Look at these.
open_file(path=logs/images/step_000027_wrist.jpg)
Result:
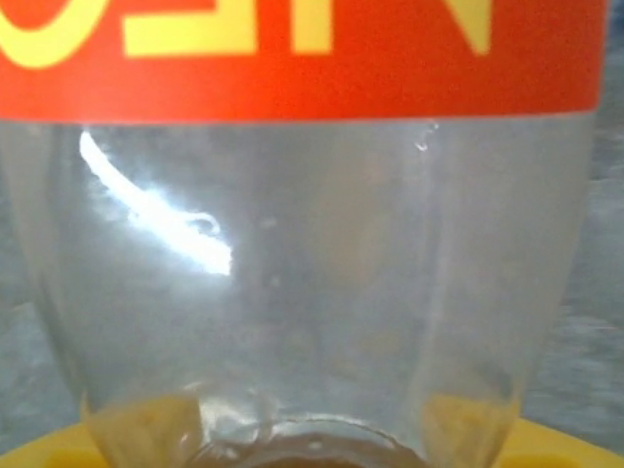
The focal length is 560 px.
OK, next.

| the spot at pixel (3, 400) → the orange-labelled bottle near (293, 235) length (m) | 0.332 |
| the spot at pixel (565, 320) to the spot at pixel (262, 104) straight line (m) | 0.183 |
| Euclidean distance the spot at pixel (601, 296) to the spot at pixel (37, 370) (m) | 0.287 |
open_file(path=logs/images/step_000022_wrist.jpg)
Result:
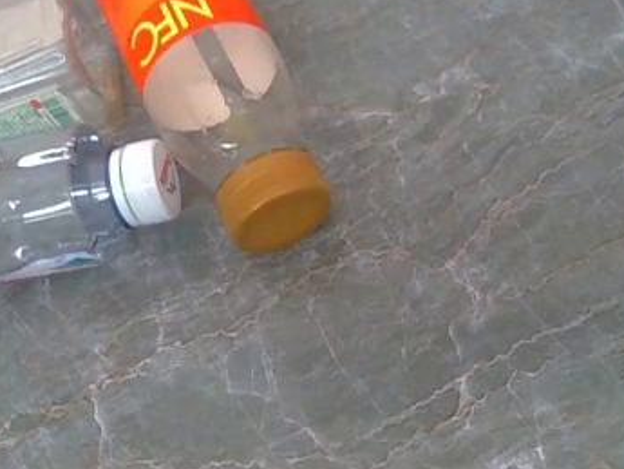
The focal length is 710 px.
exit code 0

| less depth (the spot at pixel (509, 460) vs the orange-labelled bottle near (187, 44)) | spot at pixel (509, 460) |
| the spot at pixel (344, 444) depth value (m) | 0.241 |
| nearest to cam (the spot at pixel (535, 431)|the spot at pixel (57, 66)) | spot at pixel (535, 431) |
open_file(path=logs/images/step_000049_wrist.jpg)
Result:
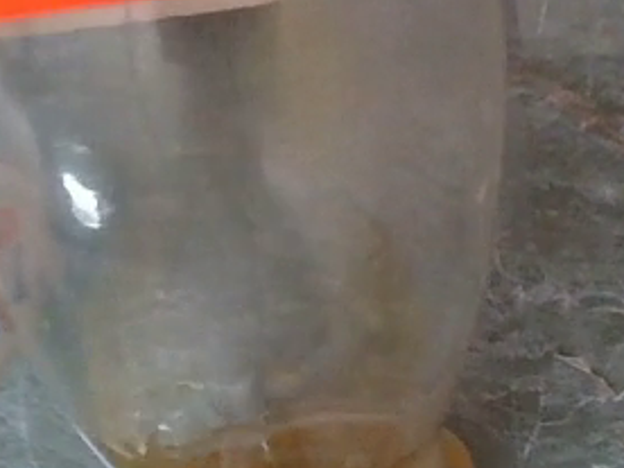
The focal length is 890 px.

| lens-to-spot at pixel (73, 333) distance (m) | 0.082 |
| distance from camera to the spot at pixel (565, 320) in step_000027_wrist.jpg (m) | 0.198 |
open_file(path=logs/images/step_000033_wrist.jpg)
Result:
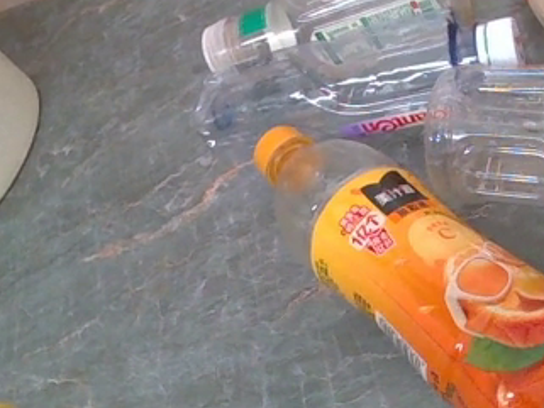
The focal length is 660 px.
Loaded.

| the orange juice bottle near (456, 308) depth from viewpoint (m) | 0.227 |
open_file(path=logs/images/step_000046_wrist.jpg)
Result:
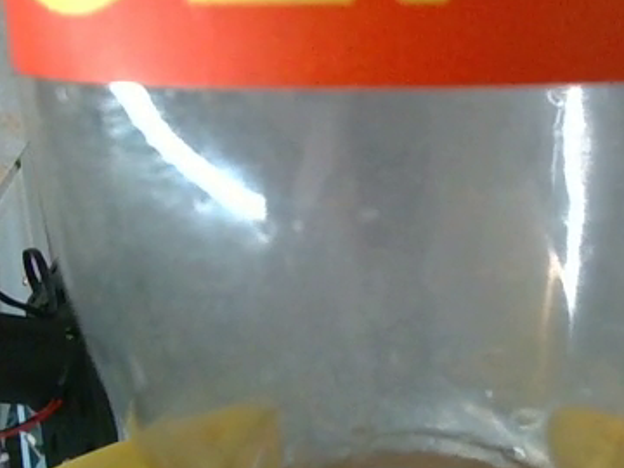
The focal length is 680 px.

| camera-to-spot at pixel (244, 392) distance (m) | 0.062 |
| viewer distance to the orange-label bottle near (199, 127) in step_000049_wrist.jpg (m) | 0.071 |
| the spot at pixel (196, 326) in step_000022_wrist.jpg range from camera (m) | 0.273 |
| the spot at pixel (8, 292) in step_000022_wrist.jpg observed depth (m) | 0.300 |
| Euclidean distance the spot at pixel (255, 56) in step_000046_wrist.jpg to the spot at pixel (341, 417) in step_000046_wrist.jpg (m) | 0.031 |
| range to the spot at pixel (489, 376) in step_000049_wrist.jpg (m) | 0.117 |
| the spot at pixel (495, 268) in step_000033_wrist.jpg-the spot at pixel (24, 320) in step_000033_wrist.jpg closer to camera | spot at pixel (495, 268) in step_000033_wrist.jpg |
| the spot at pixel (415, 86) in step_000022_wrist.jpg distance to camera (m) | 0.304 |
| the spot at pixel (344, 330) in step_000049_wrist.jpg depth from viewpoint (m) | 0.082 |
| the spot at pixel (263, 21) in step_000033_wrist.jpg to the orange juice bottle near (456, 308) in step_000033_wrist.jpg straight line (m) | 0.233 |
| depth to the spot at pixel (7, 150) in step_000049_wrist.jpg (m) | 0.075 |
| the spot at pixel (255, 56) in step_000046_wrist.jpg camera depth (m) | 0.048 |
